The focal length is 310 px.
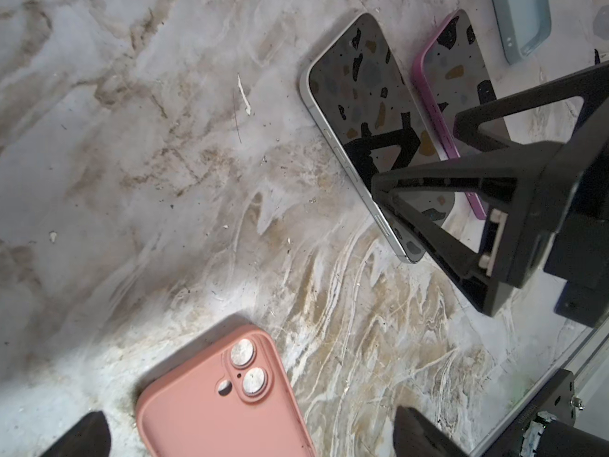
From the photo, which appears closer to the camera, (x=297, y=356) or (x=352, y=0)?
(x=297, y=356)

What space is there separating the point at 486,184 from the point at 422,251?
0.378 feet

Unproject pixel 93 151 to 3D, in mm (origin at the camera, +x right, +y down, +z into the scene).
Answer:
(-90, -31, 122)

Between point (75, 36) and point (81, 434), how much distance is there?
138 mm

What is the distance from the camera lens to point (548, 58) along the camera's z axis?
37.6 cm

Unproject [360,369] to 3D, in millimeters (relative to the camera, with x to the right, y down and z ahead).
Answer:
(36, 90, 216)

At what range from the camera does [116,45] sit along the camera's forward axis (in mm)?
129

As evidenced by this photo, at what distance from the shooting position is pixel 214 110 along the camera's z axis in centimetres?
15.6

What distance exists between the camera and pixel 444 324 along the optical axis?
0.273 metres

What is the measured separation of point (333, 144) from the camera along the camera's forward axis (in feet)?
0.641

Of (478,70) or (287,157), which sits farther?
(478,70)

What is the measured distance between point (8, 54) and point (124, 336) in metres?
0.114

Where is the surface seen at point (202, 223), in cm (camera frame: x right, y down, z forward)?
(-5.2, -0.2, 15.1)

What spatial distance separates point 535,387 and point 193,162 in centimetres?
42.3

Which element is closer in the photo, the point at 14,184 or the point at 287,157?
the point at 14,184

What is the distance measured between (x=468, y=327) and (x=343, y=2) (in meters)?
0.256

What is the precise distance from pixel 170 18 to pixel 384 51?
0.429 feet

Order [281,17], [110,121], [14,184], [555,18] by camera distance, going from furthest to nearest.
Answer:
1. [555,18]
2. [281,17]
3. [110,121]
4. [14,184]

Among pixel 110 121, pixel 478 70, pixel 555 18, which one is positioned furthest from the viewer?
pixel 555 18

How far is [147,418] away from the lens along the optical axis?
13.0 cm

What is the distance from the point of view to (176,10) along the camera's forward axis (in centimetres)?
14.5

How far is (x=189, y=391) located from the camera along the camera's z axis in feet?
0.461

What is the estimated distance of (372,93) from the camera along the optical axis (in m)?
0.208
